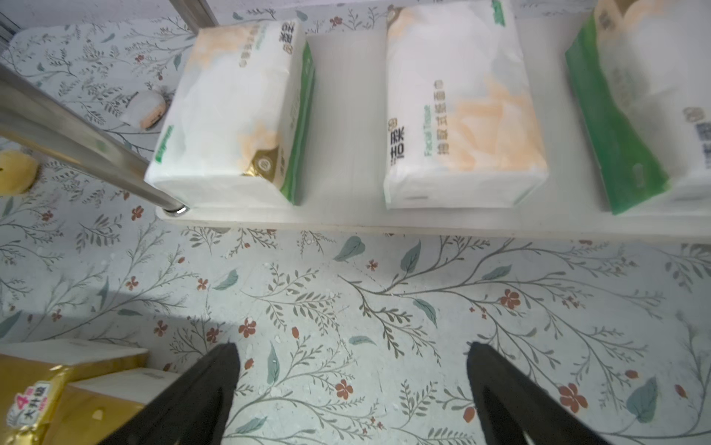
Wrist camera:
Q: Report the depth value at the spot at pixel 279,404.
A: roughly 0.220 m
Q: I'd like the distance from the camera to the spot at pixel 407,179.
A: roughly 0.147 m
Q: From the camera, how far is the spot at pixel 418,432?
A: roughly 0.201 m
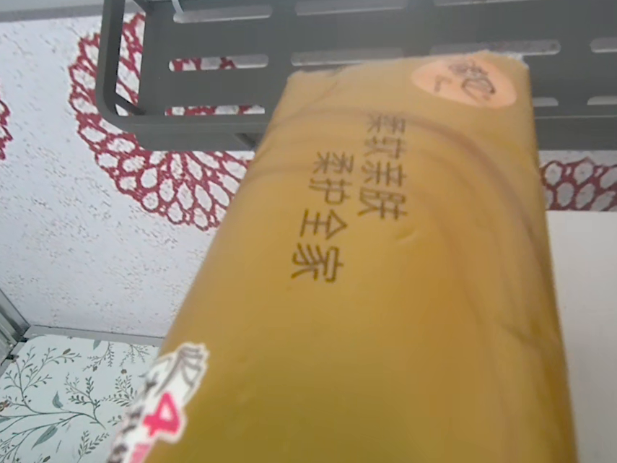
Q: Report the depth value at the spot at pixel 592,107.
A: roughly 0.275 m
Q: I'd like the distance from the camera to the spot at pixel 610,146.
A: roughly 0.271 m
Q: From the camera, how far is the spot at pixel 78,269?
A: roughly 0.649 m
